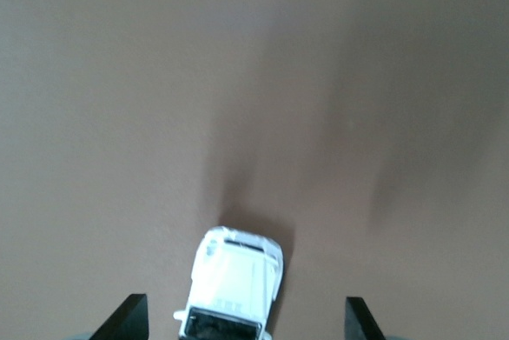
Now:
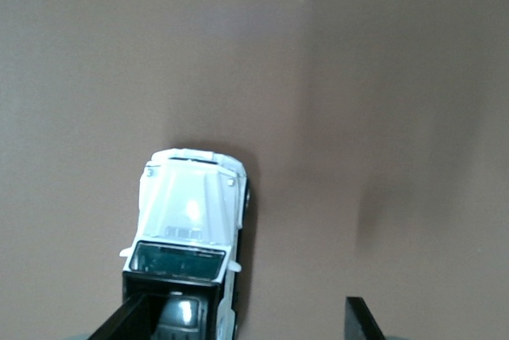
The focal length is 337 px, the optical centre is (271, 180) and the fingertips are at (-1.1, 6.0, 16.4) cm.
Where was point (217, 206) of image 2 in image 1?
[260, 287]
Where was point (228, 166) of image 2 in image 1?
[271, 252]
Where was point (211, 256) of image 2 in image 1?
[250, 327]
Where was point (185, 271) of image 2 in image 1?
[228, 339]
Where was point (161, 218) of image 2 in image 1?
[213, 292]
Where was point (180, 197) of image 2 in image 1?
[230, 277]
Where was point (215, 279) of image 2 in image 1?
out of view
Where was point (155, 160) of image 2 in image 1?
[210, 239]
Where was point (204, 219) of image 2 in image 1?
[247, 296]
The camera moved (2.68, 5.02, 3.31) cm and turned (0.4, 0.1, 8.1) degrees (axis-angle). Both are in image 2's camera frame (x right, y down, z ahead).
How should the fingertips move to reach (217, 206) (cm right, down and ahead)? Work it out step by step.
Match in image 1: (260, 287)
Lens distortion: small
Without the rotation = (260, 287) rotated by (-0.4, -0.1, -8.1) degrees = (275, 290)
Parallax in y = 290 − 206 = 84 px
Pixels from centre = 290 − 180 = 110 px
Depth = (focal length × move down − pixels from centre × move ahead) / parallax = (337 × 5.02 − 110 × 3.31) / 84 = (1691.74 − 364.1) / 84 = 1327.64 / 84 = 15.8 cm
Right of the camera = (x − centre x) × depth / focal length = (217 − 271) × 15.8 / 337 = -2.5 cm
Down from the camera = (y − centre y) × depth / focal length = (206 − 180) × 15.8 / 337 = 1.2 cm
Offset = (right, down, depth) − fingertips = (-2.5, 1.2, 15.8) − (-1.1, 6.0, 16.4) = (-1.4, -4.8, -0.6) cm
Would closing now pinch that exact spot? no
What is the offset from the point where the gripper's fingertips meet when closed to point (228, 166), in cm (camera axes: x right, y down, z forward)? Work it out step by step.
Match in image 1: (271, 252)
Lens distortion: small
Without the rotation = (271, 252) rotated by (-0.4, -0.1, -8.1) degrees = (281, 254)
Parallax in y = 254 − 166 = 88 px
Pixels from centre = 254 − 180 = 74 px
Depth = (focal length × move down − pixels from centre × move ahead) / parallax = (337 × 5.02 − 74 × 3.31) / 88 = (1691.74 − 244.94) / 88 = 1446.8 / 88 = 16.4 cm
Right of the camera = (x − centre x) × depth / focal length = (228 − 271) × 16.4 / 337 = -2.1 cm
Down from the camera = (y − centre y) × depth / focal length = (166 − 180) × 16.4 / 337 = -0.7 cm
Offset = (right, down, depth) − fingertips = (-2.1, -0.7, 16.4) − (-1.1, 6.0, 16.4) = (-1.0, -6.7, 0.0) cm
Would closing now pinch that exact spot? no
